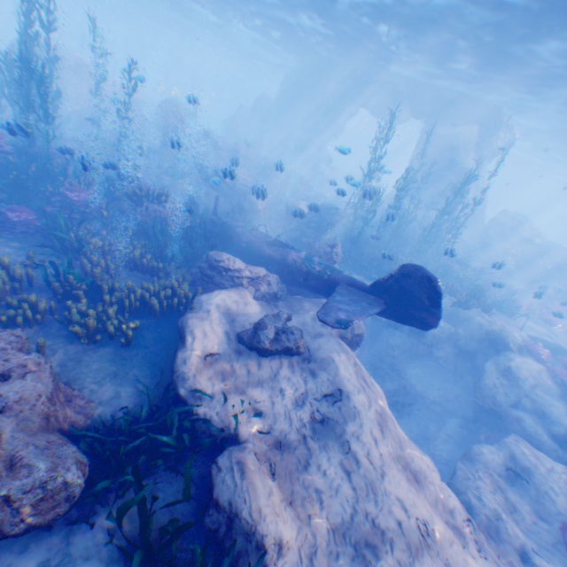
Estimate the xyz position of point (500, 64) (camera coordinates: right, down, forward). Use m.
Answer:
(13.05, -13.21, 17.08)

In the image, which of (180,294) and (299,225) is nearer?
(180,294)

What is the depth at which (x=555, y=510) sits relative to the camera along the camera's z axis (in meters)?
7.75

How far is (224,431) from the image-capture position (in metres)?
5.50

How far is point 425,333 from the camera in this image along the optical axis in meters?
14.4

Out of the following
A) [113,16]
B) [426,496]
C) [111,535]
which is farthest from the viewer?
[113,16]

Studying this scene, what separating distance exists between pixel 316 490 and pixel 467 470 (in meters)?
6.31

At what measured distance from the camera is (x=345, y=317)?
722 cm

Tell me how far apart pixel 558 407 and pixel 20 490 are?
15934 millimetres

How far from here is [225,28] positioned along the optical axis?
32.1 meters

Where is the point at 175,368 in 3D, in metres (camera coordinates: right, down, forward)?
(-2.32, 1.84, 6.10)

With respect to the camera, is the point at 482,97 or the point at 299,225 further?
the point at 482,97

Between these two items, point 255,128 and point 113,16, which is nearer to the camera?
point 255,128

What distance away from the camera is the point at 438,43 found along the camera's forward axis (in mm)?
17406

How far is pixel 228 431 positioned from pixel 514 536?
7.60 m

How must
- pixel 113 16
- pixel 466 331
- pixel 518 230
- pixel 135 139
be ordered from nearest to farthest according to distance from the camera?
pixel 466 331, pixel 135 139, pixel 518 230, pixel 113 16

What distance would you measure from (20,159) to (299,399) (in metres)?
13.5

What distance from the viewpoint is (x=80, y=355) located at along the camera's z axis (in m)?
6.29

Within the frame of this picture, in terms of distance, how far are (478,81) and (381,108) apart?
1085 centimetres

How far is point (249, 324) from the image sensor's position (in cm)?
806

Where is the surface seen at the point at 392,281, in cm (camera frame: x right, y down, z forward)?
(316, -6, 819)

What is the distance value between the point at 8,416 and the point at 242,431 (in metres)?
3.58

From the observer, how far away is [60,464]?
3738 mm
